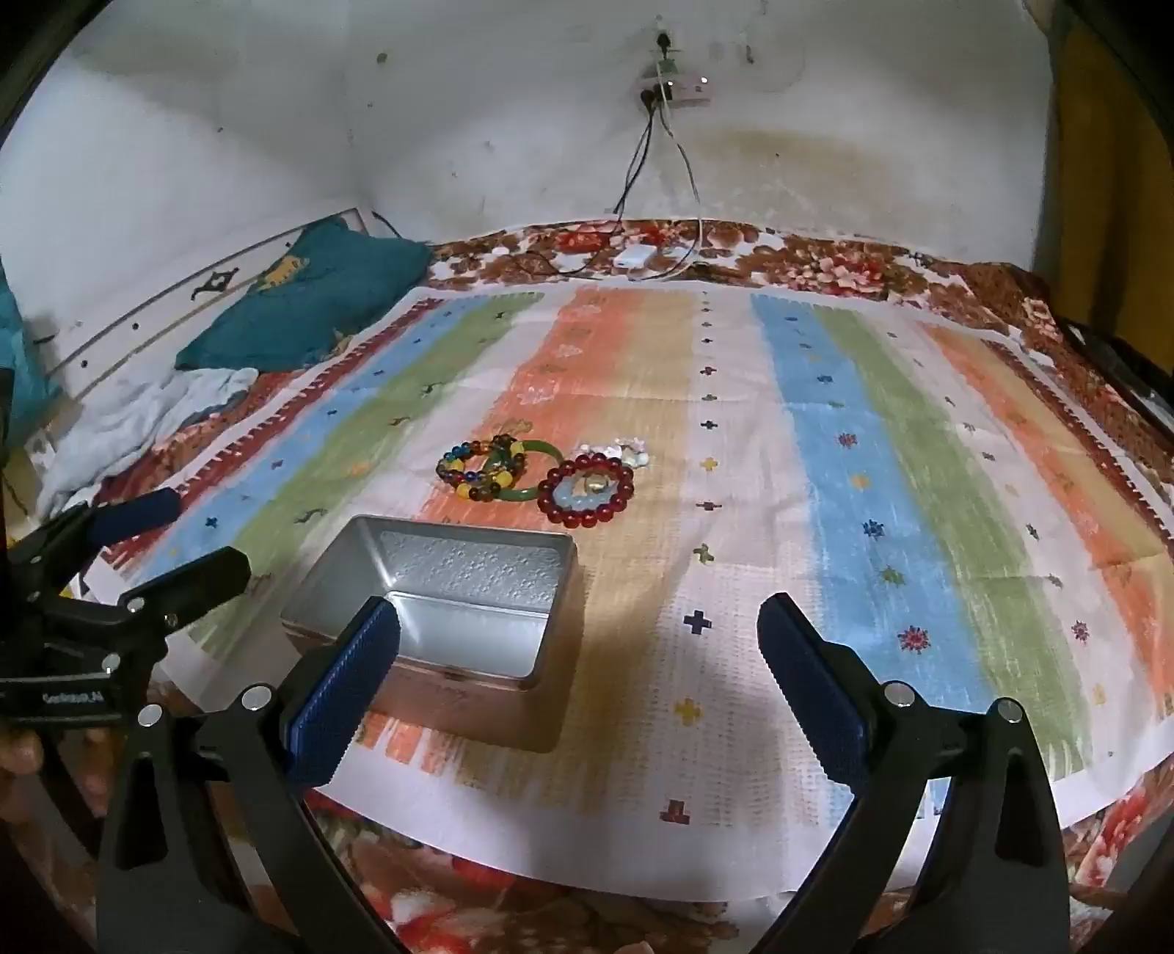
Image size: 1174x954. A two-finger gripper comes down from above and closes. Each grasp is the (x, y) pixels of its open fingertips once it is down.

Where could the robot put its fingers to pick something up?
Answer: [[567, 452], [578, 495]]

